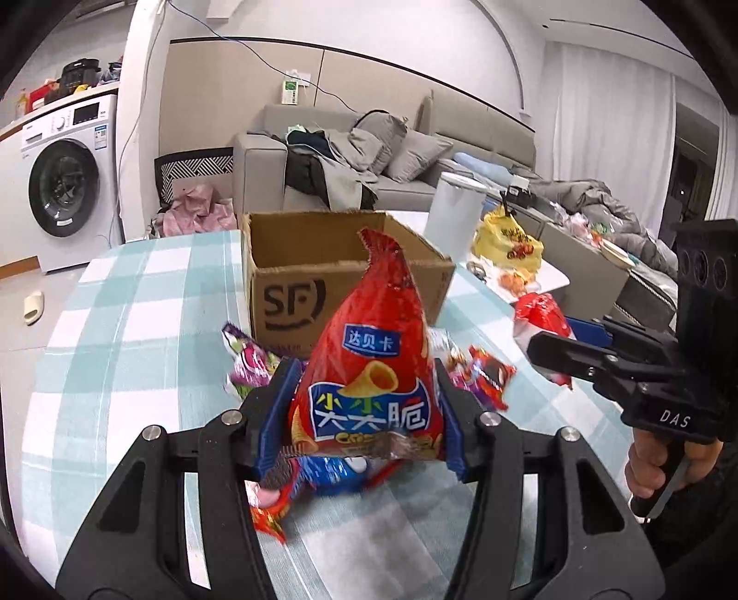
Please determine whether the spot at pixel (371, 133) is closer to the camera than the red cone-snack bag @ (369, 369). no
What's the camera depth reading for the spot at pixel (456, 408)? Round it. 8 cm
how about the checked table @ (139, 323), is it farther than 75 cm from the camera no
